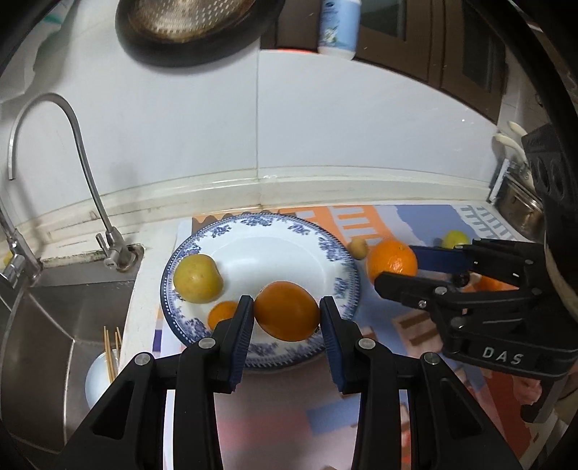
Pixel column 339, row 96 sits 10.7 in from the camera.
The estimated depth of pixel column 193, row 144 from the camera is 11.0 in.
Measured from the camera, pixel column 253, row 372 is 6.2 in away.
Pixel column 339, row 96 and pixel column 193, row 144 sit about 9.0 in from each other.
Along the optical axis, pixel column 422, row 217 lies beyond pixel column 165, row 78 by 6.5 in.
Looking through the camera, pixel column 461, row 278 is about 9.0 in away.
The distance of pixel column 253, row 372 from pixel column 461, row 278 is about 11.0 in.
